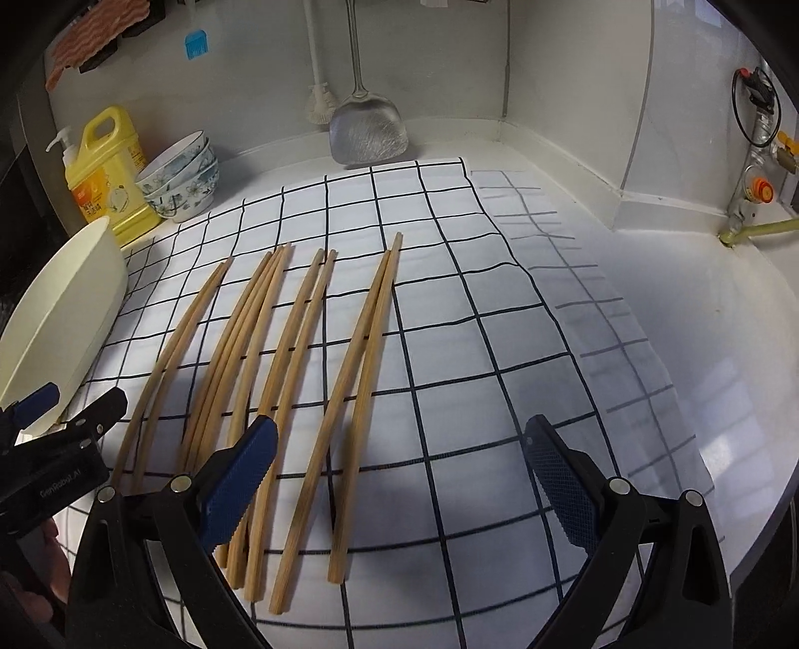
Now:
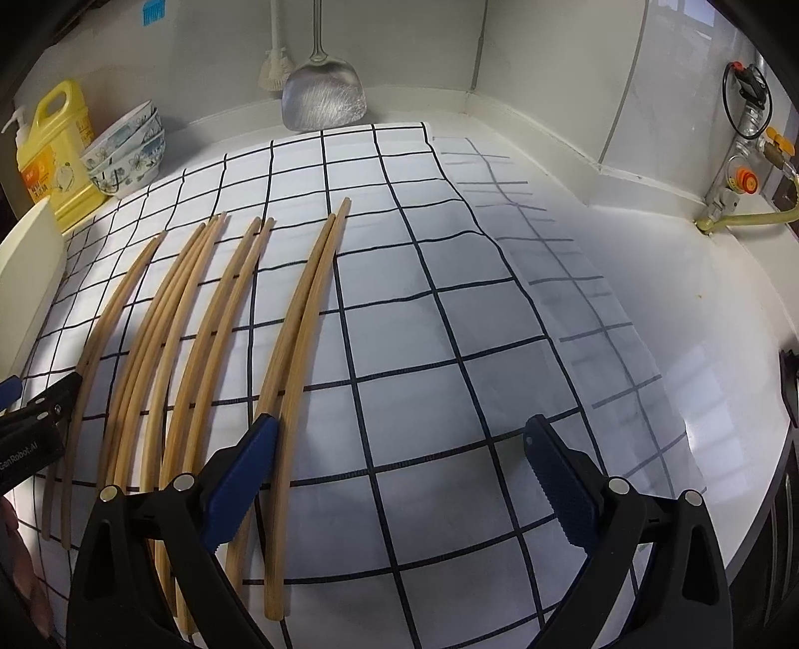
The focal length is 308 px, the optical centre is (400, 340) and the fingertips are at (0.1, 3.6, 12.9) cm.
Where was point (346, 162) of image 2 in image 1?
[395, 198]
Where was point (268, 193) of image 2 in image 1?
[327, 226]
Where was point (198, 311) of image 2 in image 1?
[274, 330]
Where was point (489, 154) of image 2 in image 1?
[521, 186]
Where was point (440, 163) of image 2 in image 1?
[479, 198]
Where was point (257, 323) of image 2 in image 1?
[330, 341]
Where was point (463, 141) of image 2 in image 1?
[498, 174]
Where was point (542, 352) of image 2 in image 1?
[565, 366]
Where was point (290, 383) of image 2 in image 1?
[358, 390]
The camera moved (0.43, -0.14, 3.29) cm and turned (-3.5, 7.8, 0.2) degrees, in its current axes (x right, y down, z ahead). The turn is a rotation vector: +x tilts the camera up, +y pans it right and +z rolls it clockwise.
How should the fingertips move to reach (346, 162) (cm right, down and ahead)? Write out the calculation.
In image 1: (395, 198)
Lens distortion: too large to triangulate
Estimated depth: about 22.3 cm
Right of the camera: about -4.6 cm
Down from the camera: about -14.9 cm
From the fingertips = (right, down, depth) - fingertips = (-4.6, -14.9, 22.3) - (0.1, 3.6, 12.9) = (-4.7, -18.5, 9.4) cm
Is that point where the fingertips would close? no
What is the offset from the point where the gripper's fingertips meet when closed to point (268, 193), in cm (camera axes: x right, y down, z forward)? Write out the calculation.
In image 1: (327, 226)
Lens distortion: too large to triangulate
Estimated depth: about 20.5 cm
Right of the camera: about -10.4 cm
Down from the camera: about -11.5 cm
From the fingertips = (right, down, depth) - fingertips = (-10.4, -11.5, 20.5) - (0.1, 3.6, 12.9) = (-10.5, -15.1, 7.6) cm
Is that point where the fingertips would close? no
